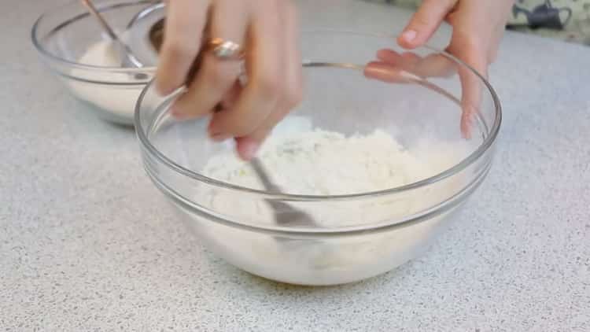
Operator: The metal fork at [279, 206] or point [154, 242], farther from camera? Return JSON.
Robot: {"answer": "point [154, 242]"}
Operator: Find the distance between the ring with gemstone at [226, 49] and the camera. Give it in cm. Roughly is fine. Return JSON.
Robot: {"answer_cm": 53}
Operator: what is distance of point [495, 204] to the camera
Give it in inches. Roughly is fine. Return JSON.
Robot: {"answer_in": 27}
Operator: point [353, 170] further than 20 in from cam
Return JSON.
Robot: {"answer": true}
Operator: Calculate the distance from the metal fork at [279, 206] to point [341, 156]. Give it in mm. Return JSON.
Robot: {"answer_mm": 203}
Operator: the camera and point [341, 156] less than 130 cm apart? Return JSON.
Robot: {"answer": true}
